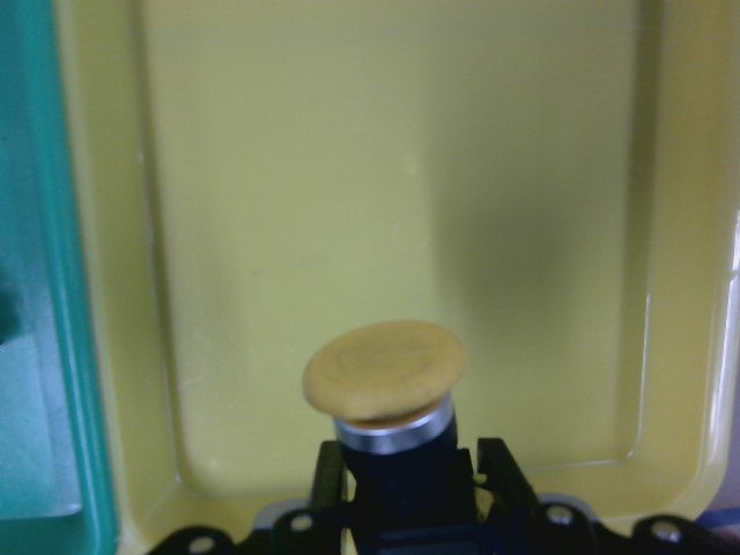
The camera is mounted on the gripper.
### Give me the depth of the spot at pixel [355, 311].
Approximately 9.2 in.

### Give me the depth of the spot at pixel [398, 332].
Approximately 6.0 in.

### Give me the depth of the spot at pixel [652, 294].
Approximately 9.5 in.

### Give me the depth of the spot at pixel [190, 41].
Approximately 8.2 in.

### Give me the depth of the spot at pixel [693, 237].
Approximately 8.9 in.

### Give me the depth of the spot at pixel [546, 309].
Approximately 9.4 in.

